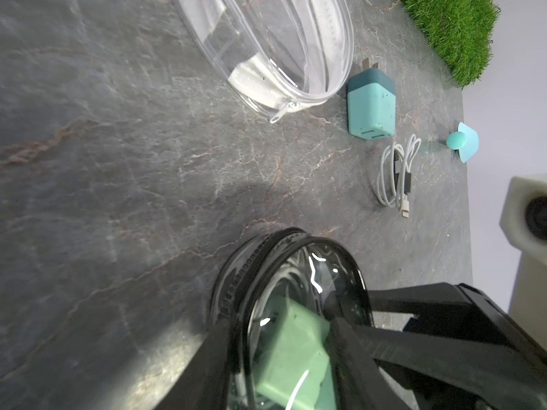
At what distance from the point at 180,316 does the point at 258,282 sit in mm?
43

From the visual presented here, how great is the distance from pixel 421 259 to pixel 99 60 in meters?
0.36

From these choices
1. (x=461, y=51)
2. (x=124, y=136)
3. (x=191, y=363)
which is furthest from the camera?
(x=461, y=51)

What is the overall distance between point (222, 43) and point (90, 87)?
0.182 ft

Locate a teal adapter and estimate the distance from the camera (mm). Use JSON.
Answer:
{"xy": [371, 107], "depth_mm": 181}

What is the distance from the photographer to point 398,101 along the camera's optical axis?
270 mm

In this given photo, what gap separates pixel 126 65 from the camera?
0.311 ft

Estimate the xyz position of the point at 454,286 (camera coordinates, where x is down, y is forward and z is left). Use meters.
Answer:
(0.040, 0.119, -0.094)

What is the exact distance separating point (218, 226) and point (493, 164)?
636 millimetres

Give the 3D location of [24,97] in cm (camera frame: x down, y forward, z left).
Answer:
(-3.3, 7.7, 8.2)

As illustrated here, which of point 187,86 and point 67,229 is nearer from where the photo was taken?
point 67,229

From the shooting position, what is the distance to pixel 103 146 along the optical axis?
0.294 feet

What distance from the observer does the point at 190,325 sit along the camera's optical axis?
0.359 feet

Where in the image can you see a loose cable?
(397, 174)

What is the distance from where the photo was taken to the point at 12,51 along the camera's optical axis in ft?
0.25

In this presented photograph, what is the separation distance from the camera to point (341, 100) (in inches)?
7.63

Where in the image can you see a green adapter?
(290, 355)

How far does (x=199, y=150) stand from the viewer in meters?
0.11

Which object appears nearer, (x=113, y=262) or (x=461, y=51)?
(x=113, y=262)

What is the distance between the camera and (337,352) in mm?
73
